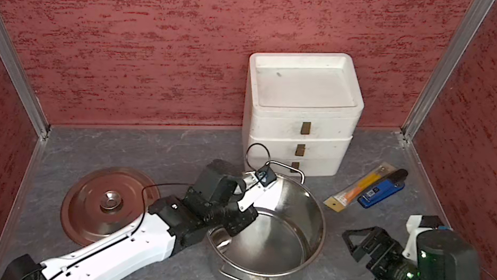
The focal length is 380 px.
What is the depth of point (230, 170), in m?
0.675
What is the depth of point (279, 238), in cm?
99.0
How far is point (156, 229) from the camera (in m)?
0.552
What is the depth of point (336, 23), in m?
0.983
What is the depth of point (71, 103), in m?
1.201
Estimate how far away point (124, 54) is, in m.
1.062
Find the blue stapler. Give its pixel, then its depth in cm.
(395, 181), 106.2 cm
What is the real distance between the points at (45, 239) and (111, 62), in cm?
50.8
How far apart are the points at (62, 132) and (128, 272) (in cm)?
82.4
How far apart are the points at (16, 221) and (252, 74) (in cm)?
74.2
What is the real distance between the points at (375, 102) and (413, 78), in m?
0.121
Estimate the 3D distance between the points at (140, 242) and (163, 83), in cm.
69.1
